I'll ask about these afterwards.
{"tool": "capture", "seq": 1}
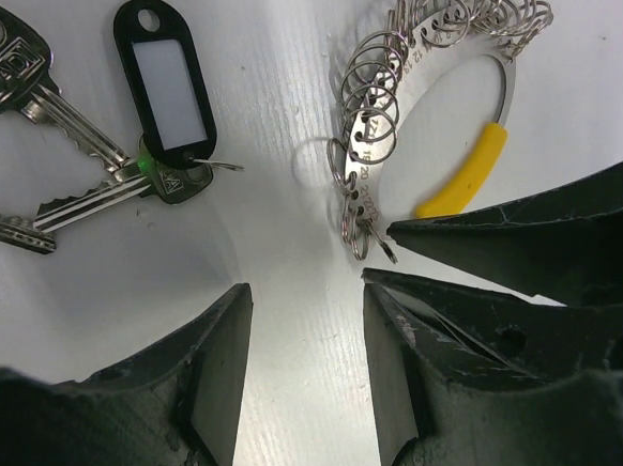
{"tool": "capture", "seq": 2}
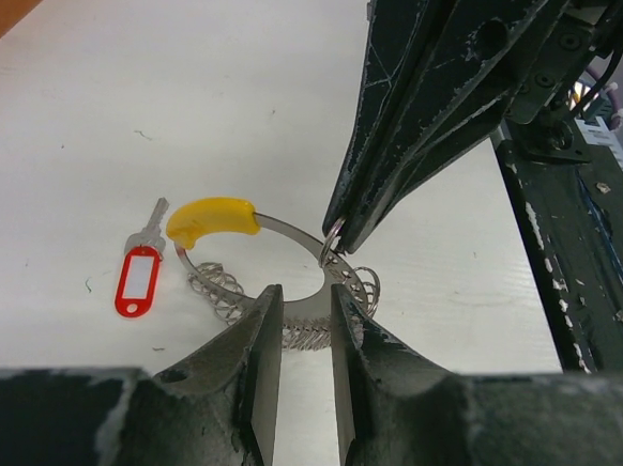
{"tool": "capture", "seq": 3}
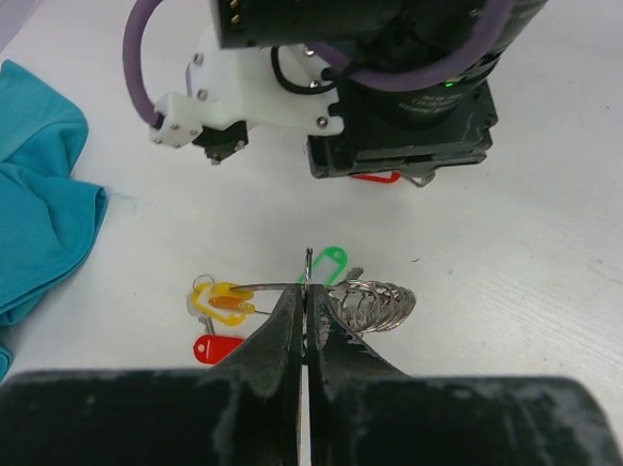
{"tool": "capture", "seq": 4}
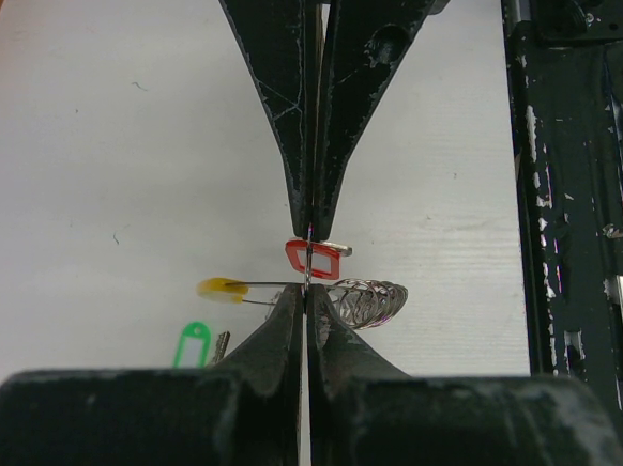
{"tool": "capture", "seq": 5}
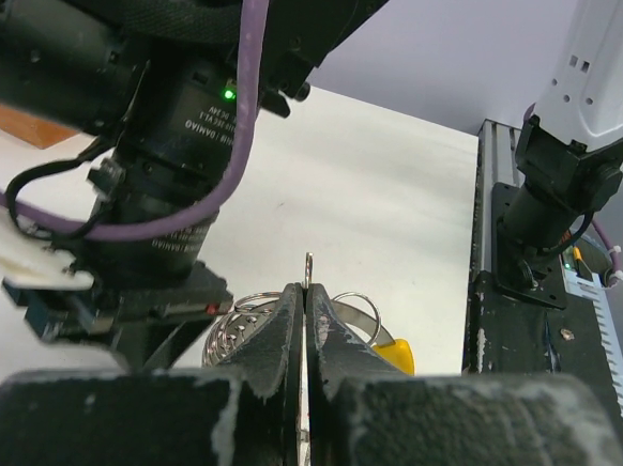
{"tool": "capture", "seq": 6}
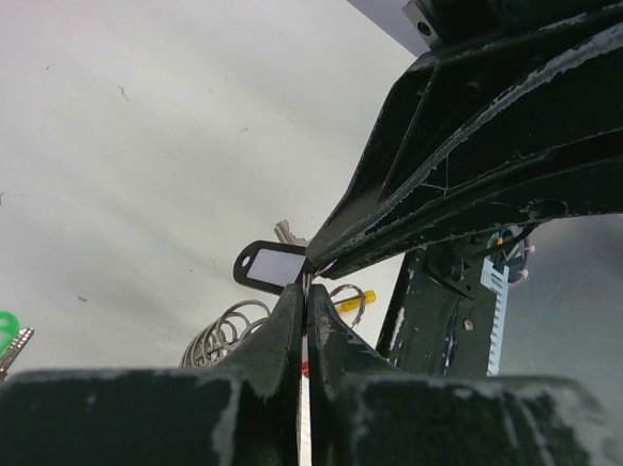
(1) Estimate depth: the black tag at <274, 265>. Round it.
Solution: About 18 centimetres
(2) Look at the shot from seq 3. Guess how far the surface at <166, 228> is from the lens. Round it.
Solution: About 37 centimetres
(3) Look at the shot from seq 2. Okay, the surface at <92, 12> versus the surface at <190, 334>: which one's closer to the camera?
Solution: The surface at <190, 334>
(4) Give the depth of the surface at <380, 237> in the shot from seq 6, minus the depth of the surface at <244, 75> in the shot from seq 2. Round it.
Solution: -26 centimetres
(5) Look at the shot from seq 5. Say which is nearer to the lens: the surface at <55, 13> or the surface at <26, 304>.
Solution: The surface at <55, 13>
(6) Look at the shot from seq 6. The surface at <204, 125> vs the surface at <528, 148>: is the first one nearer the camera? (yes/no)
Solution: No
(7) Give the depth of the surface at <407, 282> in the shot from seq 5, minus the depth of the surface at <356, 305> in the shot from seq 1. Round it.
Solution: 20 centimetres
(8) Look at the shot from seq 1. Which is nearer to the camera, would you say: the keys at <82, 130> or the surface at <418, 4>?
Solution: The keys at <82, 130>
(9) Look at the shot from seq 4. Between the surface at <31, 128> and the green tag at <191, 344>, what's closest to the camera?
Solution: The green tag at <191, 344>
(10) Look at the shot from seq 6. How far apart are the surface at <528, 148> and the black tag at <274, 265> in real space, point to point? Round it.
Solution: About 11 centimetres
